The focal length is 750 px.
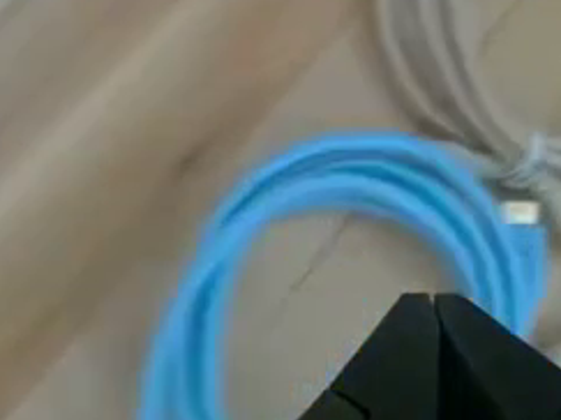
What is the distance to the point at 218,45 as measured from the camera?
0.25 m

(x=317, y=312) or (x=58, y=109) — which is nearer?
(x=58, y=109)

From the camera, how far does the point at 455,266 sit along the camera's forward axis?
0.854 feet

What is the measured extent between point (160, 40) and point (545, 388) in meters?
0.20

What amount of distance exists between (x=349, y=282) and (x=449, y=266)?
0.133 ft

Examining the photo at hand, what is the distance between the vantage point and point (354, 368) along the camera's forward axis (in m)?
0.08

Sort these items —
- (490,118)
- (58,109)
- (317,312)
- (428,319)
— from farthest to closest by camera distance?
(490,118) → (317,312) → (58,109) → (428,319)

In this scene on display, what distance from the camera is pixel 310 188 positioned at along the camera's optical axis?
226 millimetres

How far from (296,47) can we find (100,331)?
0.11m

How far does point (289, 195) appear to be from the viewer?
0.22 meters

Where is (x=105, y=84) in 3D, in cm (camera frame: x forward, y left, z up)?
(23.5, 5.3, 3.8)

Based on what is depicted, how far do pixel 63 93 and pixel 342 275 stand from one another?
107 mm

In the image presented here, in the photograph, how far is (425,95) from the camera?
0.899 feet

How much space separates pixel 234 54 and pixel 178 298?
8.8 centimetres

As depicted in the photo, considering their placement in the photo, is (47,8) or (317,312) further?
(317,312)

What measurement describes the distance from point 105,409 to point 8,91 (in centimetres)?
9.8

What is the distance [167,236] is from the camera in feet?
0.79

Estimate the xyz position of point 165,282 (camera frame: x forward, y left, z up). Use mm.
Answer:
(239, 35, -23)

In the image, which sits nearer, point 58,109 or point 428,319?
point 428,319

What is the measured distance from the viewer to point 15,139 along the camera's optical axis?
0.741 feet

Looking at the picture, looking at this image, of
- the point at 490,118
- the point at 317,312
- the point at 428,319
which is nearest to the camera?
the point at 428,319

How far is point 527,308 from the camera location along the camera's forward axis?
0.872ft

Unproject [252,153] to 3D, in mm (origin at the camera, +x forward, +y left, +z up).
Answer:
(250, 8, 19)
